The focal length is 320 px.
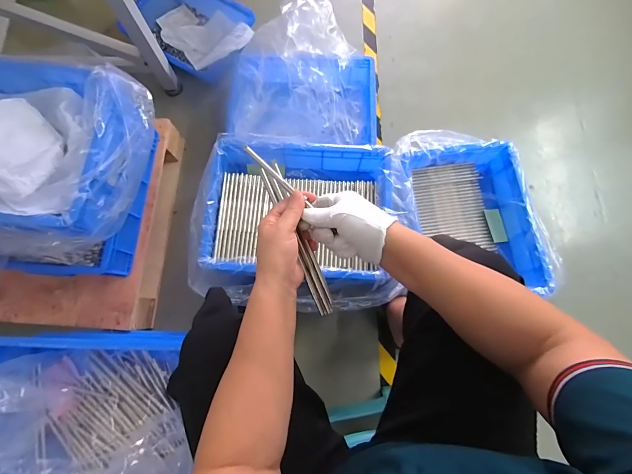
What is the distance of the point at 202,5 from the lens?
103.1cm

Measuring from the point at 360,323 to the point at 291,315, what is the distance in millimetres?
515

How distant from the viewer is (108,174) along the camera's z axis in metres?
0.590

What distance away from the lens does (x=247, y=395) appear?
34.0 cm

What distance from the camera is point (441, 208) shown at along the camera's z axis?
0.895 m

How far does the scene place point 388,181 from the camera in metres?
0.723

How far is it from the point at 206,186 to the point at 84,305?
41.9cm

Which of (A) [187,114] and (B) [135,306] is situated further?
(A) [187,114]

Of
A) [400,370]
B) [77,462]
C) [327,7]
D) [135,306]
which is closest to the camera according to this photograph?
[400,370]

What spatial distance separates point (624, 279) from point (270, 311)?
118.0 cm

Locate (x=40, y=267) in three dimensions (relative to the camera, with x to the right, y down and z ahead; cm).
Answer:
(-58.0, 6.4, 66.6)

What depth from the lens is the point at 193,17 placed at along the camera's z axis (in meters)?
1.038

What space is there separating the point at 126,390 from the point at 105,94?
0.549 meters

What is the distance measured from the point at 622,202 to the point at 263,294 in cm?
107.5

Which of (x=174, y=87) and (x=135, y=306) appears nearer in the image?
(x=135, y=306)

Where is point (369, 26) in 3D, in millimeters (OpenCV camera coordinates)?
(176, -696, 1069)

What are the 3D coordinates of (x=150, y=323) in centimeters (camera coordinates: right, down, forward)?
(-42.5, 22.2, 81.8)

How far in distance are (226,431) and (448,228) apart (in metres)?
0.747

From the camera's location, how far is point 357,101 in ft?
2.949

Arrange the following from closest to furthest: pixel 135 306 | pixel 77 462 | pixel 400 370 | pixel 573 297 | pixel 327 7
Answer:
1. pixel 400 370
2. pixel 77 462
3. pixel 135 306
4. pixel 327 7
5. pixel 573 297

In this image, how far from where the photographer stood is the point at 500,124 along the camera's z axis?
1.065m

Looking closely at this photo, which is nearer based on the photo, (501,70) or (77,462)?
(77,462)

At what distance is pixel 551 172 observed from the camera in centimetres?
100.4
